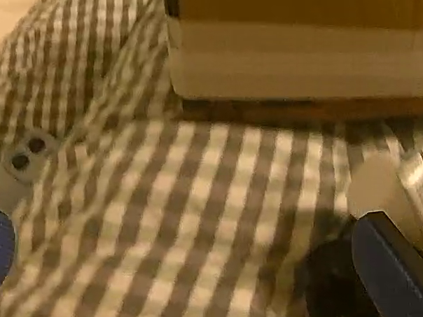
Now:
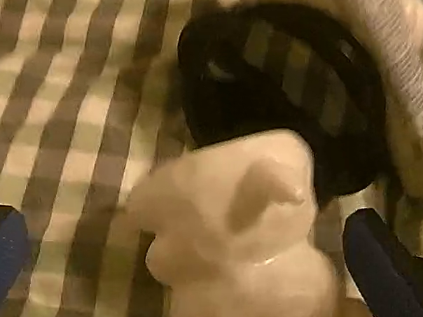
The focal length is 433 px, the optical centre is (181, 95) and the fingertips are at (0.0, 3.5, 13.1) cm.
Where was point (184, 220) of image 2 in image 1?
out of view
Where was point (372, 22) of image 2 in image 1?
out of view
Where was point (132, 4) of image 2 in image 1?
[268, 212]
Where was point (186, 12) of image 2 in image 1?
[309, 221]
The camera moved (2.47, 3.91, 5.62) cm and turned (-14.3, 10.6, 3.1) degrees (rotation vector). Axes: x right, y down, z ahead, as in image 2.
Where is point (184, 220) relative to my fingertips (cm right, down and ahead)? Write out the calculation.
Same point in image 1: out of view, so can't triangulate
Depth ~ 9.2 cm
Right of the camera = (x - centre x) * depth / focal length = (184 - 181) * 9.2 / 433 = 0.1 cm
Down from the camera = (y - centre y) * depth / focal length = (220 - 95) * 9.2 / 433 = 2.7 cm
From the fingertips = (right, down, depth) - fingertips = (0.1, 2.7, 9.2) - (0.0, 3.5, 13.1) = (0.1, -0.8, -3.9) cm
Between the fingers? maybe
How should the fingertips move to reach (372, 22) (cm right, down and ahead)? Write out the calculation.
Same point in image 1: out of view, so can't triangulate
Depth ~ 11.8 cm
Right of the camera ~ 5.7 cm
Down from the camera ~ -2.2 cm
From the fingertips = (right, down, depth) - fingertips = (5.7, -2.2, 11.8) - (0.0, 3.5, 13.1) = (5.7, -5.7, -1.3) cm
Between the fingers? no
